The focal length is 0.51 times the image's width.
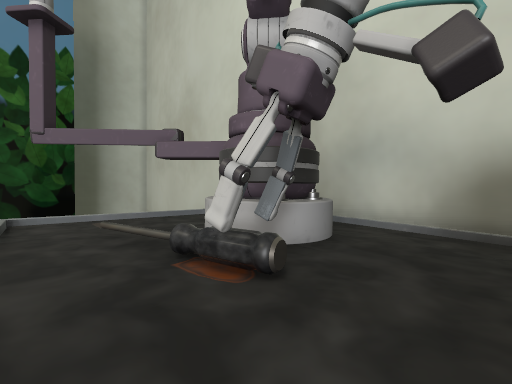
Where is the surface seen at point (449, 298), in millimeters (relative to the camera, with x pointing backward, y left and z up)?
(-154, -112, -61)

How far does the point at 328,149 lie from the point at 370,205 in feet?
0.450

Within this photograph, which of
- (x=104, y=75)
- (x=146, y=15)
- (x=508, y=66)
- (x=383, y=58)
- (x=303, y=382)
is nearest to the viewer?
(x=303, y=382)

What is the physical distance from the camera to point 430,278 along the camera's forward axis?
187mm

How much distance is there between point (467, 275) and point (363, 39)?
17.9cm

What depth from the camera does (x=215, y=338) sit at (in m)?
0.111

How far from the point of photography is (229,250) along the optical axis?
19.7 cm

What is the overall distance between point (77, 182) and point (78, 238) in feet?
3.842

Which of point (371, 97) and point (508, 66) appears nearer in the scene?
point (508, 66)

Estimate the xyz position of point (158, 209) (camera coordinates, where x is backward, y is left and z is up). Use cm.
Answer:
(-131.8, 48.1, -8.6)

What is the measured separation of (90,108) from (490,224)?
1523mm

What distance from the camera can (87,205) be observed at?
1301mm

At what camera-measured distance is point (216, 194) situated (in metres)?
0.169

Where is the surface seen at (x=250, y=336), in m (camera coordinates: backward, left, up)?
(-0.113, 0.002, -0.061)

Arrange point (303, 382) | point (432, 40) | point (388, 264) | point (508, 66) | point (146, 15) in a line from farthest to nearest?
1. point (146, 15)
2. point (508, 66)
3. point (388, 264)
4. point (432, 40)
5. point (303, 382)

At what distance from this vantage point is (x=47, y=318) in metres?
0.126

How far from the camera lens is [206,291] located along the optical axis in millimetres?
160

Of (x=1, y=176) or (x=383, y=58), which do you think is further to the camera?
(x=1, y=176)

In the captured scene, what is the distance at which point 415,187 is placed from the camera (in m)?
0.404

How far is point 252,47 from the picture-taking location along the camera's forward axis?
33.3cm

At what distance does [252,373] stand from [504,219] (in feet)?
1.265

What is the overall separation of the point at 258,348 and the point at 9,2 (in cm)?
131.7

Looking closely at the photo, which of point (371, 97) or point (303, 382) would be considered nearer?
point (303, 382)
